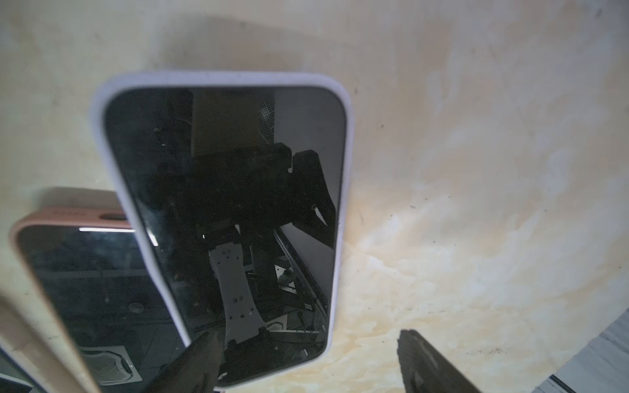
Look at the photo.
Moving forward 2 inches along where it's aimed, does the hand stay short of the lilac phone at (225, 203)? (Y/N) N
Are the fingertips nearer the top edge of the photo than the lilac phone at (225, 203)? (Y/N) N
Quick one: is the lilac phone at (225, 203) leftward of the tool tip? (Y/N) Y
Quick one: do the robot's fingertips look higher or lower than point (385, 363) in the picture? higher
